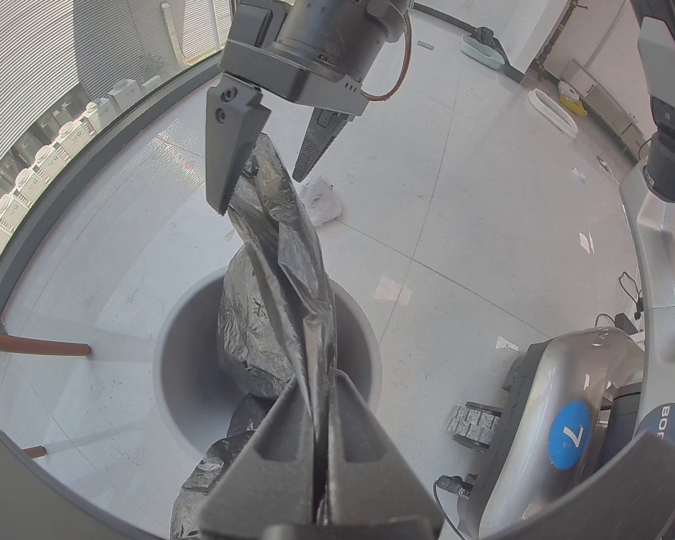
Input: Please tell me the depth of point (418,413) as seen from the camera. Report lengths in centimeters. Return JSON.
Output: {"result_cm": 44.4}
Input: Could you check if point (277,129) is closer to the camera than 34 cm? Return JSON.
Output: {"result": false}
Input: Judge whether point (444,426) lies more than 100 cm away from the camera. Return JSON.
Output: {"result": false}
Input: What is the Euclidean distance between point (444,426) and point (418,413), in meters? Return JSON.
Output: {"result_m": 0.073}
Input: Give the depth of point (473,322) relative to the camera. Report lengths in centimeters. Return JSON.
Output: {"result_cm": 53.1}
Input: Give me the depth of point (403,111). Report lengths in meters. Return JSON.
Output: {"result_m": 0.770}
